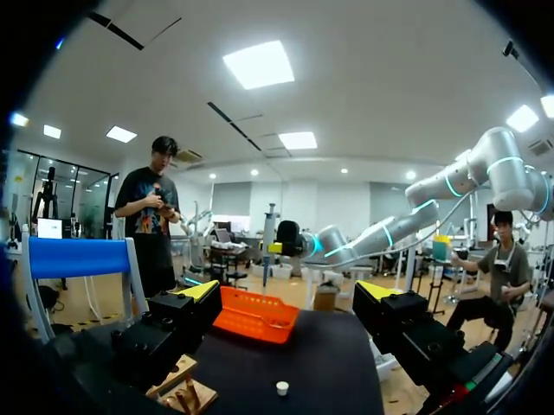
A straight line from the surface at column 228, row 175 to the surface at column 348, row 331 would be 5.30 m long.
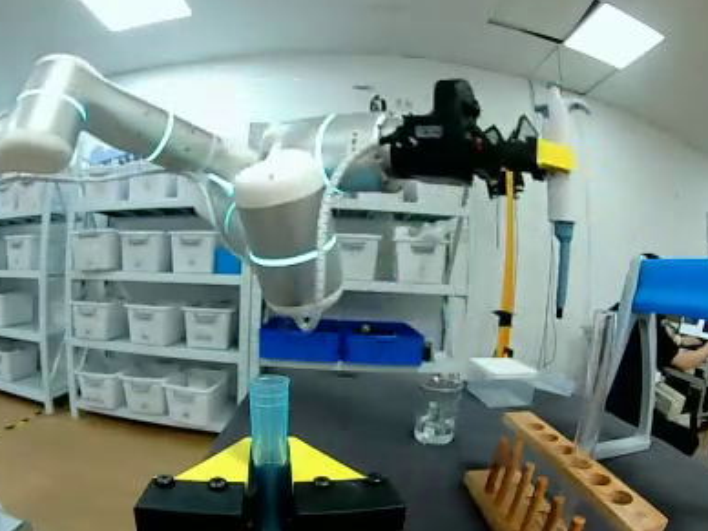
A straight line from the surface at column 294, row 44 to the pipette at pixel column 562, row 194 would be 2.68 m long.
